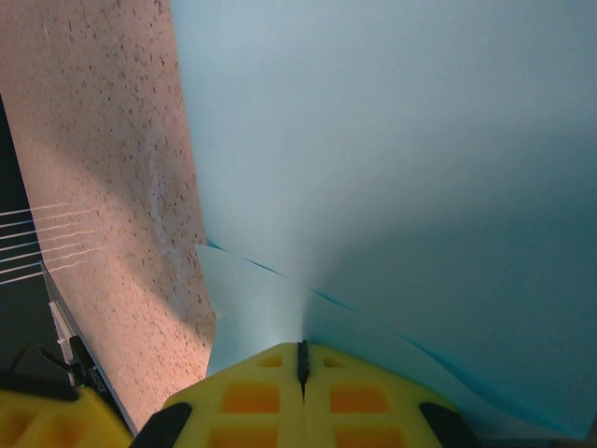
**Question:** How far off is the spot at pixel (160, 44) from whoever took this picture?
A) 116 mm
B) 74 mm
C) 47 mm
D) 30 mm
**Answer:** A

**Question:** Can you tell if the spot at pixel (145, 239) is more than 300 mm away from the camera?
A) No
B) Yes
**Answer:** A

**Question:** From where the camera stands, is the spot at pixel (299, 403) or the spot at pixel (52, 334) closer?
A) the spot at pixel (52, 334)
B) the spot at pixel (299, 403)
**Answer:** B

